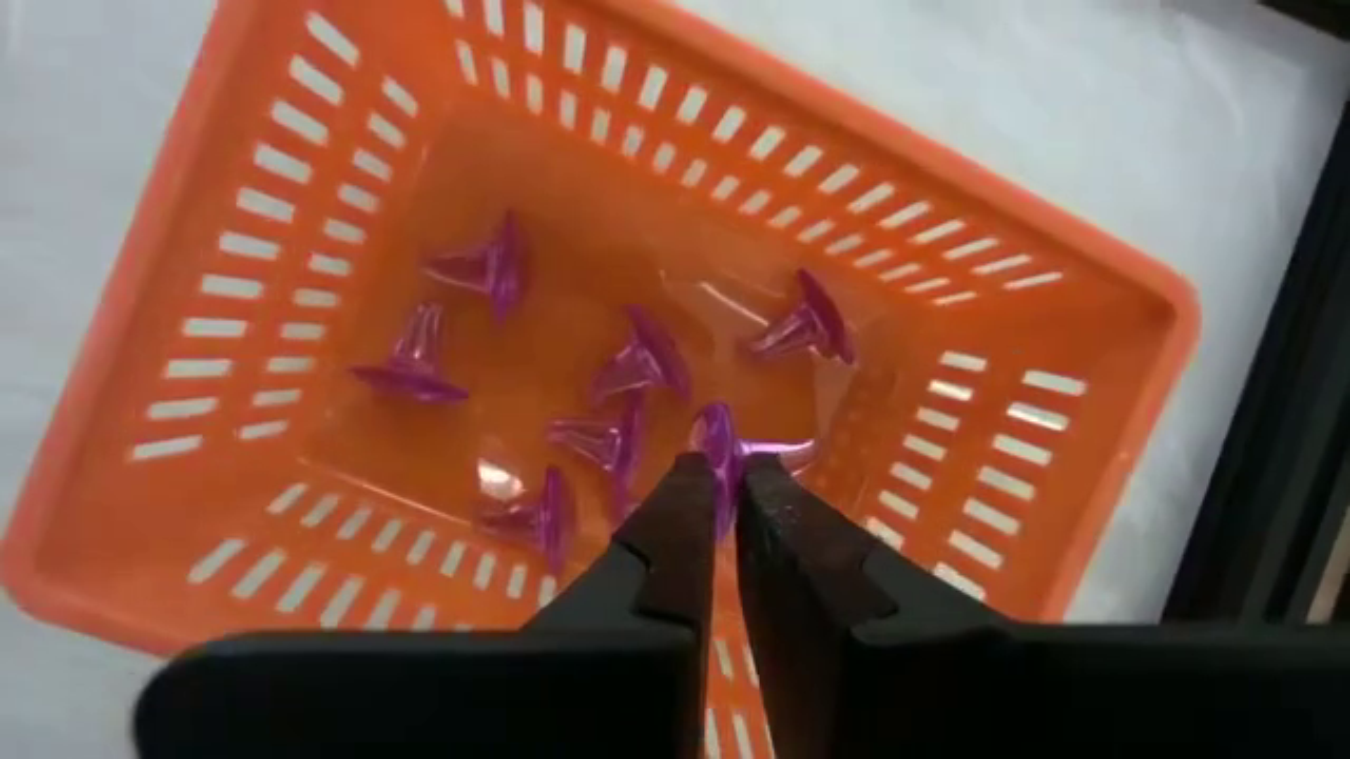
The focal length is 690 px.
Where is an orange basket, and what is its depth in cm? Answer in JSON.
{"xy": [256, 277], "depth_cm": 11.3}
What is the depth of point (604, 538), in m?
0.16
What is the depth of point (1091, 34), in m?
0.16
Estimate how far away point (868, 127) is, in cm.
10.4
